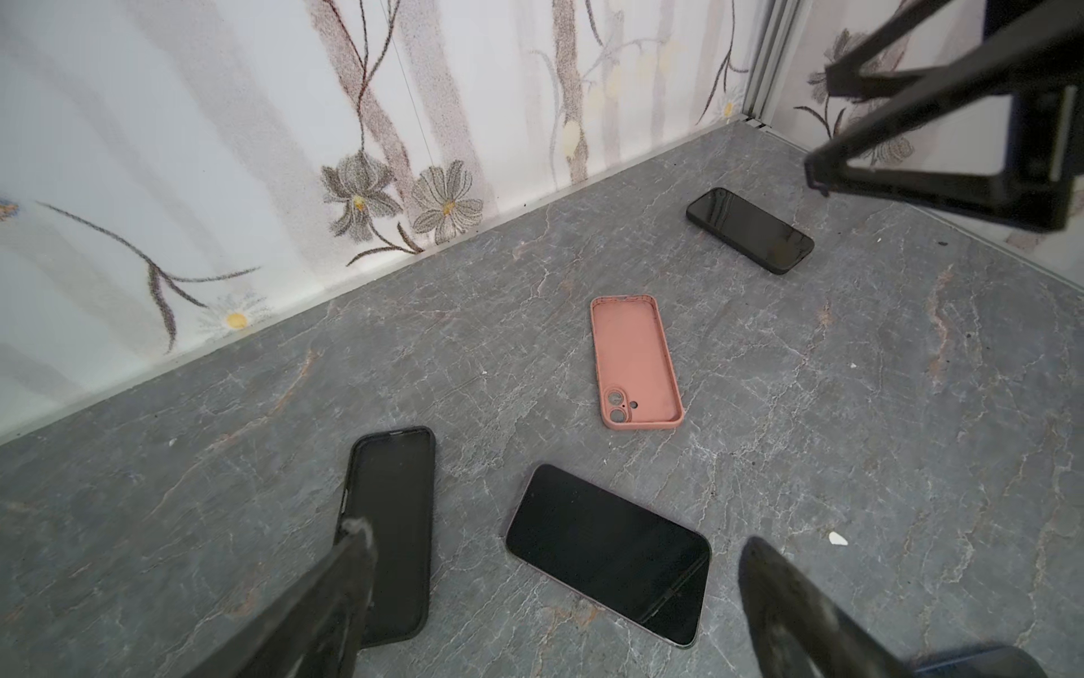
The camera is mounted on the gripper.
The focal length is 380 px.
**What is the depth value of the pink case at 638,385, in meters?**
0.369 meters.

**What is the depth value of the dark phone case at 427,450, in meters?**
0.341 meters.

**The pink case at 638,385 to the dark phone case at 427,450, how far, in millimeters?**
205 millimeters.

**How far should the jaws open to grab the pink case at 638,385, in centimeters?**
7.5 centimeters.

